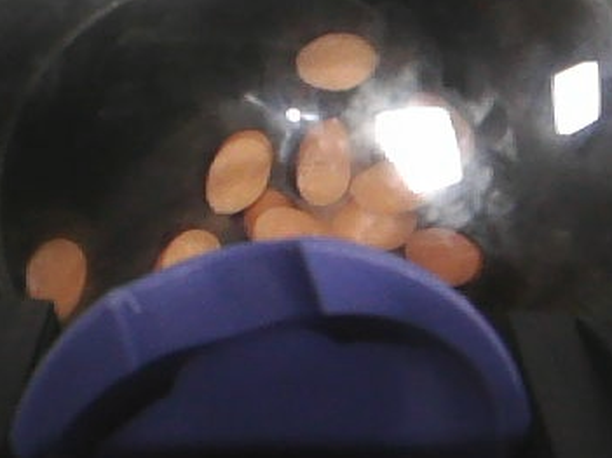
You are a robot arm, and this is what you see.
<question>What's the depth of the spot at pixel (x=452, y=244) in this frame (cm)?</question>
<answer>Approximately 23.1 cm.</answer>
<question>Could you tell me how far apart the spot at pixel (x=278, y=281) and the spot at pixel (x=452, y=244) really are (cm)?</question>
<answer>That's roughly 15.3 cm.</answer>
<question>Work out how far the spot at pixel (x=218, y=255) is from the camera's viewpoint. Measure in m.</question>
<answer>I'd estimate 0.083 m.</answer>
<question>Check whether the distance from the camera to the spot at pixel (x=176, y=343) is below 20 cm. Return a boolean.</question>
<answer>true</answer>
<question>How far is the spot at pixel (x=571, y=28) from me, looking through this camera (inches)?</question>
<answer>It's 8.2 in away.</answer>
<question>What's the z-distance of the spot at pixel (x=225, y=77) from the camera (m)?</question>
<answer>Depth: 0.231 m.</answer>
